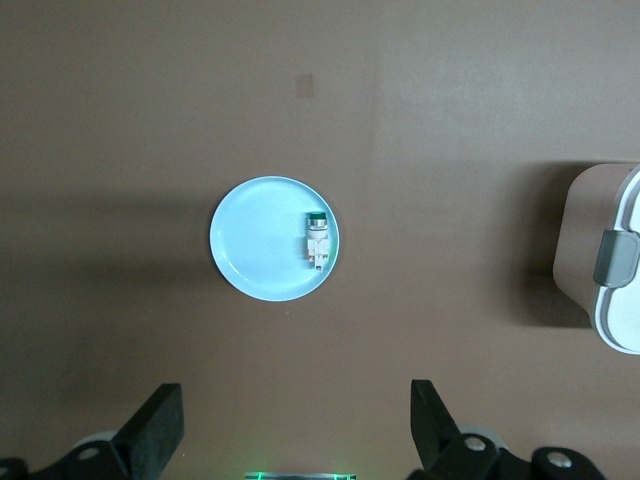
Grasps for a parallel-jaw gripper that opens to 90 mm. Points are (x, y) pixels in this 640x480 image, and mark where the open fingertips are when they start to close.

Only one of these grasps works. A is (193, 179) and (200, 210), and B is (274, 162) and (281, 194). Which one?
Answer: B

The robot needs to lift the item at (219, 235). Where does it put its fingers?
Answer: [[299, 250], [338, 268]]

